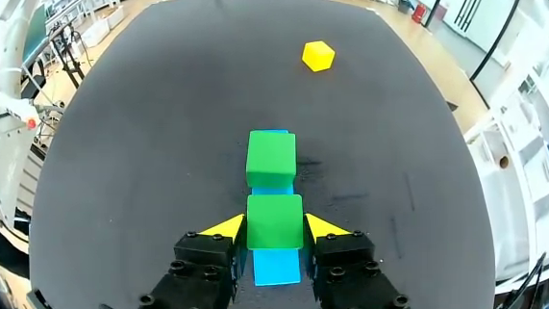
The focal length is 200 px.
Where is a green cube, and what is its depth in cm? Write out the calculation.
Pixel: (274, 217)
Opposite edges: (246, 221), (302, 221)
Span in pixels = 302 − 246 = 56 px
True span ≈ 2.9 cm
Distance = focal length × true span ÷ span in pixels = 200 × 2.9 ÷ 56 = 10.4 cm
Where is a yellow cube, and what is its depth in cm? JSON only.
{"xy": [317, 56], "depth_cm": 24.7}
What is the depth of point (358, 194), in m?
0.18
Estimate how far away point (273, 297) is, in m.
0.12
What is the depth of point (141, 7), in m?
2.21
